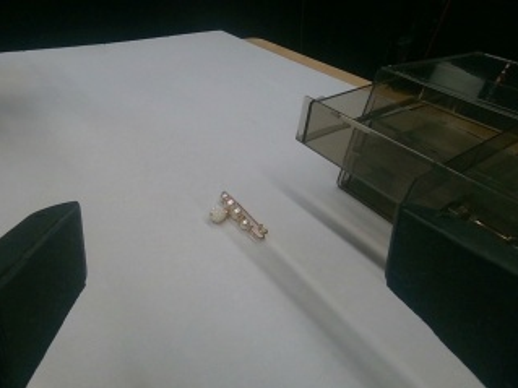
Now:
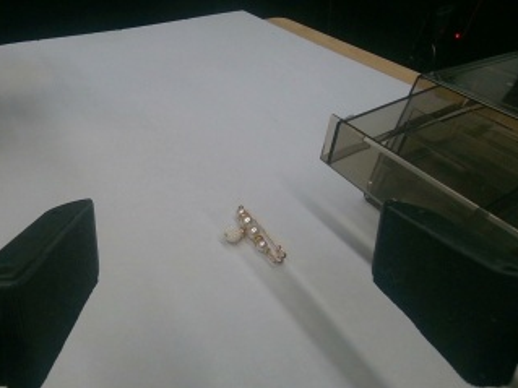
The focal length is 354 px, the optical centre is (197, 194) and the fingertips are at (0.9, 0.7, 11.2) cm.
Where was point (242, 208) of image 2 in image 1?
[226, 193]
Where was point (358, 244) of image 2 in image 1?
[333, 223]
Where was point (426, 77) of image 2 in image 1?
[386, 70]
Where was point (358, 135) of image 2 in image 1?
[330, 112]
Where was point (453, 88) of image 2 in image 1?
[409, 80]
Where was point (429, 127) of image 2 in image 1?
[391, 116]
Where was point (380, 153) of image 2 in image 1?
[352, 130]
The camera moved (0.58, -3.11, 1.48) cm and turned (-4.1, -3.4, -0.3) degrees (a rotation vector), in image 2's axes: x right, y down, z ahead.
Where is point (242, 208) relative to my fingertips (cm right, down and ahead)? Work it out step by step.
Same point in image 1: (226, 193)
Lens distortion: small
With the camera's turn undone = (226, 193) rotated by (4.1, 3.4, 0.3) degrees = (247, 168)
Parallax in y = 168 − 208 = -40 px
Pixels from centre = 168 − 194 = -26 px
Depth = (focal length × move down − pixels from centre × move ahead) ÷ parallax = (354 × (-3.11) − (-26) × 1.48) ÷ (-40) = (-1100.94 − (-38.48)) ÷ (-40) = -1062.46 ÷ (-40) = 26.6 cm
Right of the camera = (x − centre x) × depth ÷ focal length = (242 − 197) × 26.6 ÷ 354 = 3.4 cm
Down from the camera = (y − centre y) × depth ÷ focal length = (208 − 194) × 26.6 ÷ 354 = 1.1 cm
Offset = (right, down, depth) − fingertips = (3.4, 1.1, 26.6) − (0.9, 0.7, 11.2) = (2.5, 0.4, 15.4) cm
Would the fingertips close on that exact spot? no
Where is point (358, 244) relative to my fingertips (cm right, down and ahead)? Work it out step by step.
Same point in image 1: (333, 223)
Lens distortion: small
With the camera's turn undone = (333, 223) rotated by (4.1, 3.4, 0.3) degrees = (357, 199)
Parallax in y = 199 − 244 = -45 px
Pixels from centre = 199 − 194 = 5 px
Depth = (focal length × move down − pixels from centre × move ahead) ÷ parallax = (354 × (-3.11) − 5 × 1.48) ÷ (-45) = (-1100.94 − 7.4) ÷ (-45) = -1108.34 ÷ (-45) = 24.6 cm
Right of the camera = (x − centre x) × depth ÷ focal length = (358 − 197) × 24.6 ÷ 354 = 11.2 cm
Down from the camera = (y − centre y) × depth ÷ focal length = (244 − 194) × 24.6 ÷ 354 = 3.5 cm
Offset = (right, down, depth) − fingertips = (11.2, 3.5, 24.6) − (0.9, 0.7, 11.2) = (10.3, 2.8, 13.4) cm
Would the fingertips close on that exact spot? no
